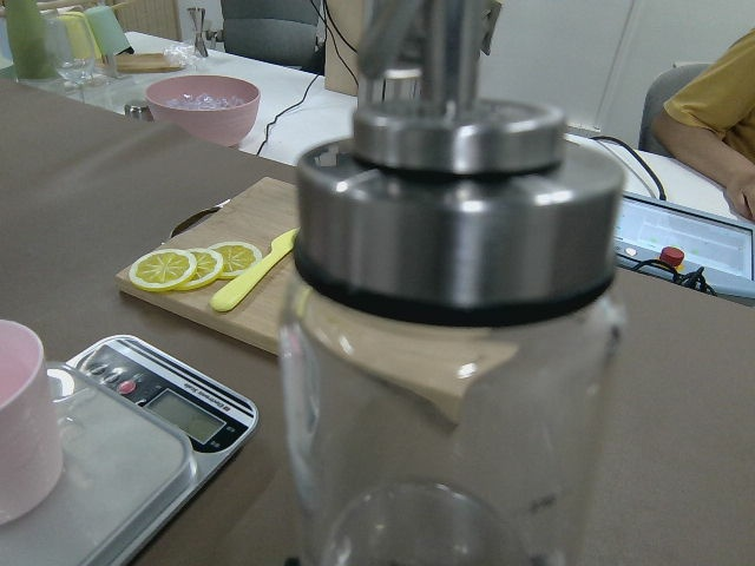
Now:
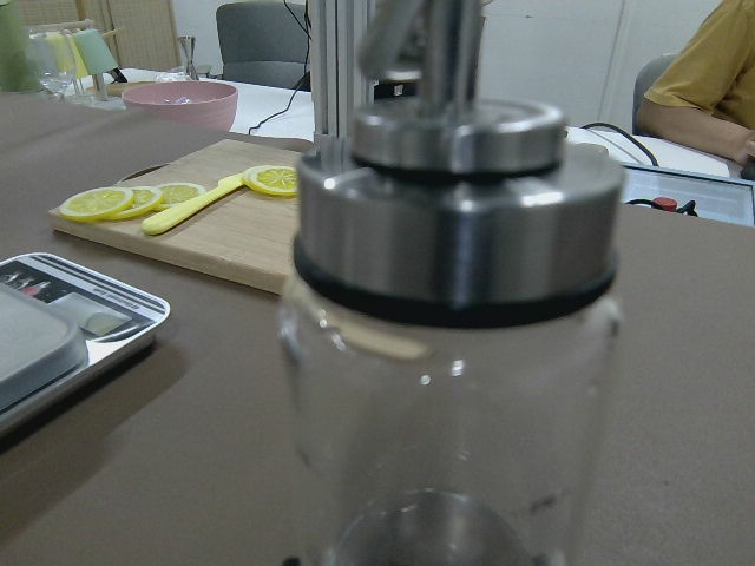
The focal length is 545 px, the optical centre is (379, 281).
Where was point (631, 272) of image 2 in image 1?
[650, 363]
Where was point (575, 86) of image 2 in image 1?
[581, 68]
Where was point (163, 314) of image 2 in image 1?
[252, 417]
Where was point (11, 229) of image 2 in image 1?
[78, 287]
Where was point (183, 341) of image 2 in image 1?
[264, 437]
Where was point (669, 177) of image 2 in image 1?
[676, 215]
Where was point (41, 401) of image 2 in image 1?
[167, 518]
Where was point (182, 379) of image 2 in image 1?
[272, 481]
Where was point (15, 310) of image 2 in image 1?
[131, 425]
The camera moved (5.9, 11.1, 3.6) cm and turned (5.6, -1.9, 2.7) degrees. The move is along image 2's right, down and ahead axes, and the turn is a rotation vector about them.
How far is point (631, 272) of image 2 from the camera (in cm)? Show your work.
Same point in image 1: (650, 363)
Lens distortion: small
Corrected for the turn = (650, 363) rotated by (-5.6, 1.9, -2.7) degrees = (683, 407)
Parallax in y = 407 - 272 = 135 px
Pixels from centre = 407 - 281 = 126 px
Depth = (focal length * move down - pixels from centre * move ahead) / parallax = (545 * 11.1 - 126 * 3.6) / 135 = (6049.5 - 453.6) / 135 = 5595.9 / 135 = 41.5 cm
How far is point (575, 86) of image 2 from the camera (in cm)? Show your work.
Same point in image 1: (581, 68)
Lens distortion: small
Corrected for the turn = (581, 68) rotated by (-5.6, 1.9, -2.7) degrees = (586, 116)
Parallax in y = 116 - 86 = 30 px
Pixels from centre = 116 - 281 = -165 px
Depth = (focal length * move down - pixels from centre * move ahead) / parallax = (545 * 11.1 - (-165) * 3.6) / 30 = (6049.5 - (-594)) / 30 = 6643.5 / 30 = 221.4 cm
